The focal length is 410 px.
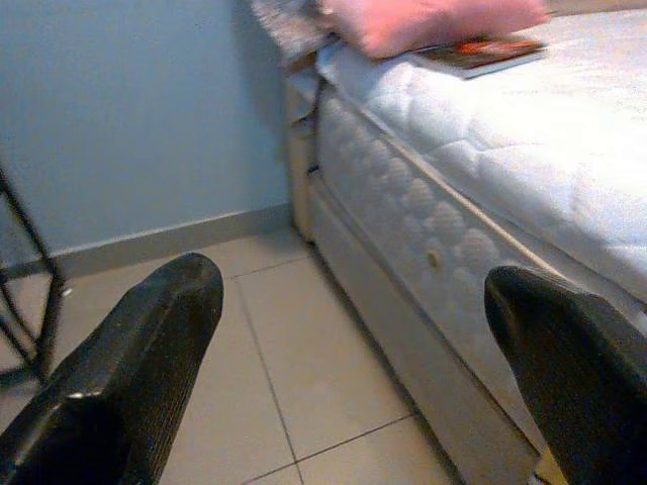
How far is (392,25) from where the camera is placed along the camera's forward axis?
0.707 meters

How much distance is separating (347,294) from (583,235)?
645mm

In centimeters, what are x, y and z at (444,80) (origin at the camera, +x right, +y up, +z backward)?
(18.7, 25.0, -65.3)

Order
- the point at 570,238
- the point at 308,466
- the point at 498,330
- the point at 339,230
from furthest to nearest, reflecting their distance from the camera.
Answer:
the point at 339,230
the point at 308,466
the point at 570,238
the point at 498,330

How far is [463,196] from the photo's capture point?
543 mm

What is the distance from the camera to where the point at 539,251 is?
0.425m

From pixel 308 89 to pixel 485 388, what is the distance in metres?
0.690

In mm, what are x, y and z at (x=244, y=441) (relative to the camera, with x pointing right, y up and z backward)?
(-162, -400, -811)

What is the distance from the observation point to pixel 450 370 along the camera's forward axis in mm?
597

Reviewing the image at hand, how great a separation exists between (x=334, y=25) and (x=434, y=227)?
493 mm

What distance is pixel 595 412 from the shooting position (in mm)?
67

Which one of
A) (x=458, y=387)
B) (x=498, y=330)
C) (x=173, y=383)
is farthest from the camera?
(x=458, y=387)

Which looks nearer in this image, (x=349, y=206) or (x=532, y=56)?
(x=532, y=56)

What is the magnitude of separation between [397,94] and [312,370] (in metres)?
0.599

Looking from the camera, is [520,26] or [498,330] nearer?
[498,330]

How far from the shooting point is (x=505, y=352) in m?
0.096

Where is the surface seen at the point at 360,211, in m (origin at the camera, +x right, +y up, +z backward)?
(0.069, 0.053, -0.833)

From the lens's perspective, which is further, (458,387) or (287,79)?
(287,79)

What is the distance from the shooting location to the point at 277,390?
2.908ft

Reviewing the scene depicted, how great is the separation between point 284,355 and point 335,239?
29.4 cm

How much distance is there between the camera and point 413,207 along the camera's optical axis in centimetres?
63.5

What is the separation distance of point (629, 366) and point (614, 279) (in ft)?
1.189

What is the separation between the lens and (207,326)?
94 millimetres
